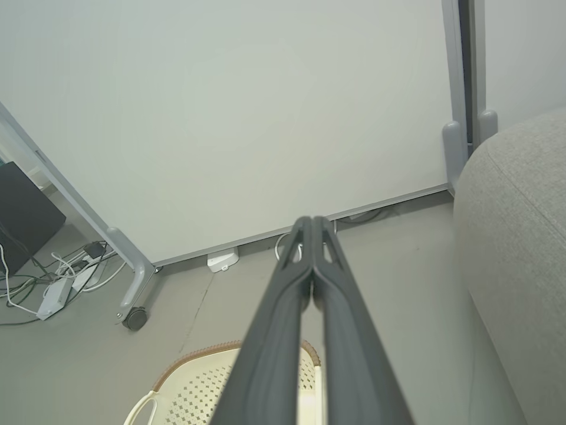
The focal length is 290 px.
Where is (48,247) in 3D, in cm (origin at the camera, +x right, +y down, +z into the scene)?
(-141.4, 20.9, 185.4)

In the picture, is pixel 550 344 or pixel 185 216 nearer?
pixel 550 344

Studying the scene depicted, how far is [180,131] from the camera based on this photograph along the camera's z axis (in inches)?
27.19

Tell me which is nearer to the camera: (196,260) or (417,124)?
(417,124)

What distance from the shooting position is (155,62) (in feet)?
1.987

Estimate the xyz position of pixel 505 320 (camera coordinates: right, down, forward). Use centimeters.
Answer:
(23.8, 11.6, 28.1)

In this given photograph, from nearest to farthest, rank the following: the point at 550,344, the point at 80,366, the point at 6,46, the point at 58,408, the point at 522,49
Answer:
the point at 550,344 < the point at 522,49 < the point at 6,46 < the point at 58,408 < the point at 80,366

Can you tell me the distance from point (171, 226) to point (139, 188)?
0.138 meters

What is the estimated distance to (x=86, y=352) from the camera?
0.887 m

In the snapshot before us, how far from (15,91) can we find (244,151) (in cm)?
52.4

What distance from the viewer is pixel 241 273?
34.67 inches

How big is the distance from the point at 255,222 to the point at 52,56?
0.573 m

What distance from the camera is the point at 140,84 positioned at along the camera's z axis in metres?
0.635

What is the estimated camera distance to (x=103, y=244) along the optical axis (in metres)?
1.355

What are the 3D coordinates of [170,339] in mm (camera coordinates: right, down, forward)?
(-294, 333, 787)

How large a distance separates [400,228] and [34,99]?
93.0 centimetres

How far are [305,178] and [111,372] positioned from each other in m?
0.714

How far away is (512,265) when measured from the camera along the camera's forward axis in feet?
0.838

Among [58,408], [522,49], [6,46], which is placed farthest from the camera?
[58,408]

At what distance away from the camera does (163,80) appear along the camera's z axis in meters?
0.625

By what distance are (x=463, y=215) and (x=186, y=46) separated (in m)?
0.588

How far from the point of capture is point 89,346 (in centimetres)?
90.2

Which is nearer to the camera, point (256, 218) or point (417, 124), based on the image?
point (417, 124)
